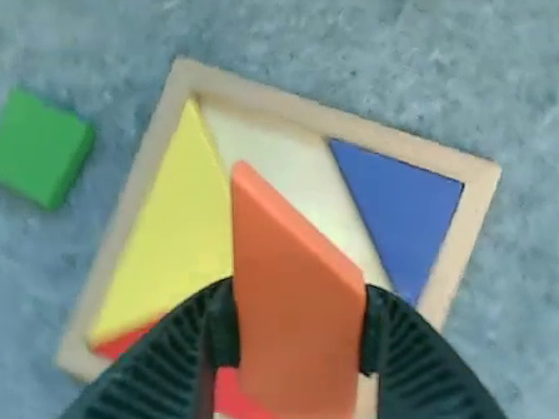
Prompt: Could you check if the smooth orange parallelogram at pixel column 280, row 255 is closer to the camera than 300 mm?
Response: Yes.

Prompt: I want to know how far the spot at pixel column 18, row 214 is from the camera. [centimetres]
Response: Approx. 22.7 cm.

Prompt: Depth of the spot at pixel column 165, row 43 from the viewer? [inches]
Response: Approx. 8.7 in.

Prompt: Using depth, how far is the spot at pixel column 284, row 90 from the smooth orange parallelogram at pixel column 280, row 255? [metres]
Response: Approx. 0.108 m.

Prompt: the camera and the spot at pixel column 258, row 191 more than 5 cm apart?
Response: Yes.

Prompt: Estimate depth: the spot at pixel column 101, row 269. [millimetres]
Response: Approx. 209 mm.

